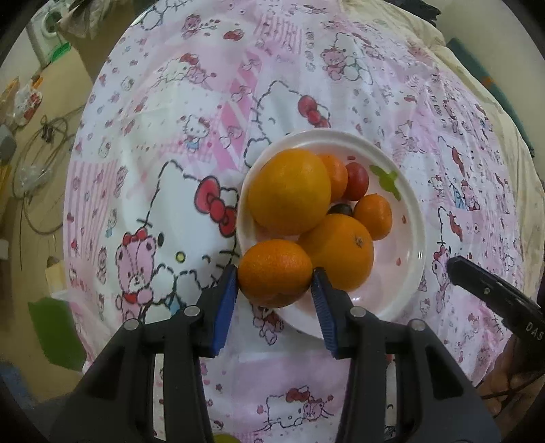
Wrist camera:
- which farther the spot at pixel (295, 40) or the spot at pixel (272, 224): the spot at pixel (295, 40)
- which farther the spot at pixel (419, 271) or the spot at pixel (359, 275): the spot at pixel (419, 271)
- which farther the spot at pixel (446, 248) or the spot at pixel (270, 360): the spot at pixel (446, 248)
